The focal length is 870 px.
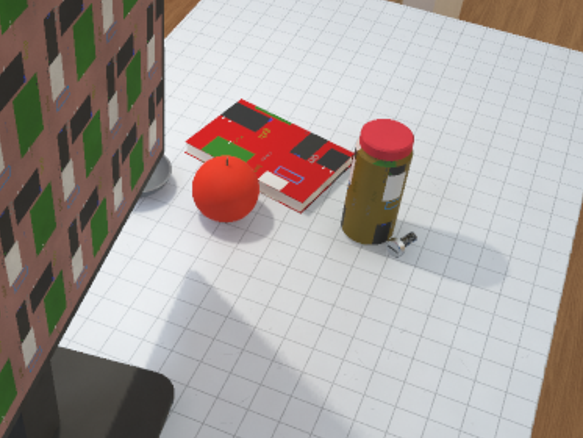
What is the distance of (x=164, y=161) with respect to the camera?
3.455 feet

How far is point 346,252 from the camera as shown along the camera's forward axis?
39.38 inches

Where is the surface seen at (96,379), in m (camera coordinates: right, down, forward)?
(-0.188, 0.155, 0.826)

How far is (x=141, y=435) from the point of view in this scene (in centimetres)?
78.6

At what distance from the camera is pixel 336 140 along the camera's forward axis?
3.776 feet

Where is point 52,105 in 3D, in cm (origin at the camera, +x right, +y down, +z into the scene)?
(-16.2, -7.7, 58.7)

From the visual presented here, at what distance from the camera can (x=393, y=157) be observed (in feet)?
3.018

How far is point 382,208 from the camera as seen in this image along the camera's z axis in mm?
967

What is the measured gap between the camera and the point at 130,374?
2.737ft

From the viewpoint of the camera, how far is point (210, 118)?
1.159 meters

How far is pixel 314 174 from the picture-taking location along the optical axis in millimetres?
1068
